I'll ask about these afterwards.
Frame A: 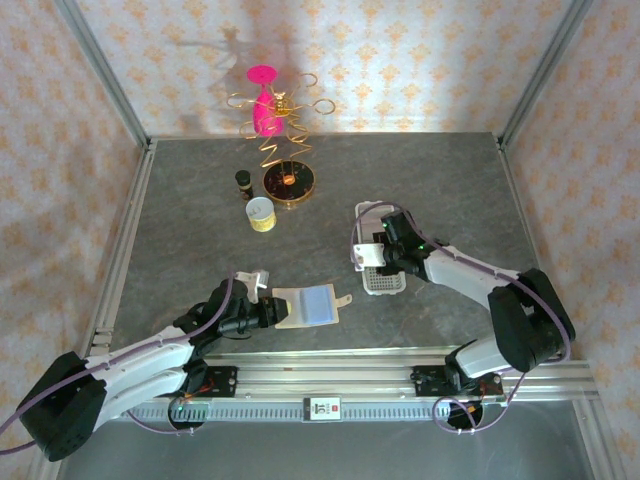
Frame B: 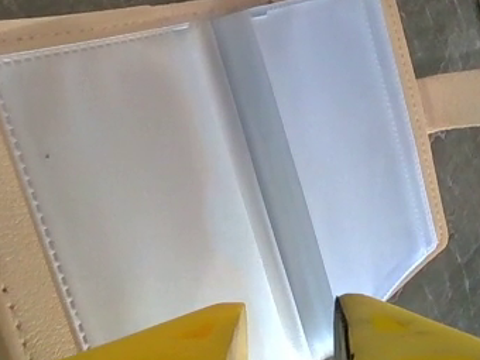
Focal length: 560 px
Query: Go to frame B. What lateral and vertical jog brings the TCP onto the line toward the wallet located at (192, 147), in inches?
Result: left: 0.9 inches, then up: 0.5 inches
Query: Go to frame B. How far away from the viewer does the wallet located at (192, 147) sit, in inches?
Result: 4.9 inches
